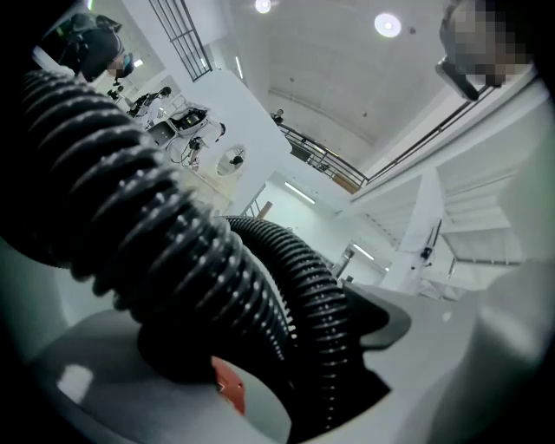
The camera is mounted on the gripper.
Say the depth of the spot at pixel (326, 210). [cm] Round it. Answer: Roughly 477 cm.
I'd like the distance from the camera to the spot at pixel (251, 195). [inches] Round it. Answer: Roughly 79 in.
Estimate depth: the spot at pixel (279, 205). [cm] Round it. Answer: Roughly 469 cm.
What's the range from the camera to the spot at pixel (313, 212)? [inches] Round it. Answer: Roughly 187 in.
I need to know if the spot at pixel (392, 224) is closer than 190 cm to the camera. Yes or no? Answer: No.
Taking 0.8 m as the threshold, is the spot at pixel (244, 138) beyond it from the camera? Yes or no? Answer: Yes.
